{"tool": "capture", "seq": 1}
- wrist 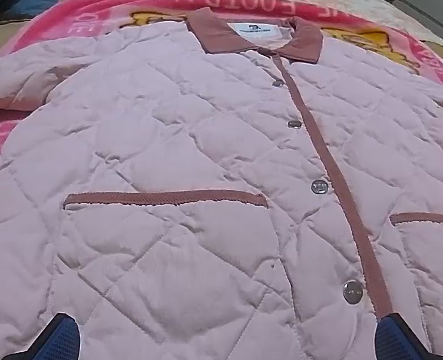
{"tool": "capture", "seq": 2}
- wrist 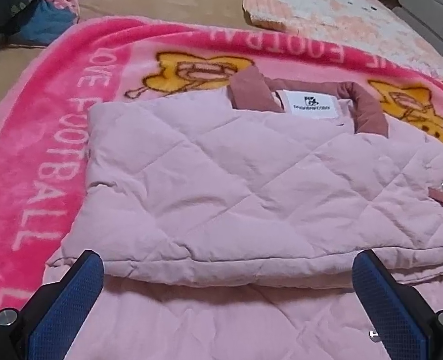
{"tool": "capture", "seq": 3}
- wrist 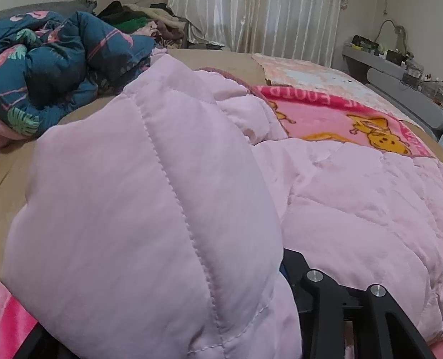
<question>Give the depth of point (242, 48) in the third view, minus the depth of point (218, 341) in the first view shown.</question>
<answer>2.074 m</answer>
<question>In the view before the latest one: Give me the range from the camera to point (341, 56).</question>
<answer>roughly 0.526 m</answer>
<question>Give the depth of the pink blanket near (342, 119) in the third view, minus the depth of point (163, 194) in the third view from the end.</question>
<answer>0.304 m</answer>
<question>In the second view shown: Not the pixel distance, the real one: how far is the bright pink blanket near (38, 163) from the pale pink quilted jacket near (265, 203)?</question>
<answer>roughly 0.265 m</answer>
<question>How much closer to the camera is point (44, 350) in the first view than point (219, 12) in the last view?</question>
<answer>1.951 m</answer>
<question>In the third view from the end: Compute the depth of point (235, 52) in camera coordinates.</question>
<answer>roughly 0.503 m</answer>
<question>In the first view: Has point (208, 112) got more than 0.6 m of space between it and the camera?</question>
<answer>no</answer>
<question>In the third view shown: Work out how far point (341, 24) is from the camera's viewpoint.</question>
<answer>roughly 1.974 m</answer>
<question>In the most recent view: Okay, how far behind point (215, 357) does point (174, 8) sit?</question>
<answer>roughly 1.875 m</answer>
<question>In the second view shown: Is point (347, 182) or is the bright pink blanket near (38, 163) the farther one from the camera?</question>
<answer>the bright pink blanket near (38, 163)</answer>
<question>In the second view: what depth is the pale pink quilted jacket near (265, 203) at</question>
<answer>roughly 0.233 m</answer>
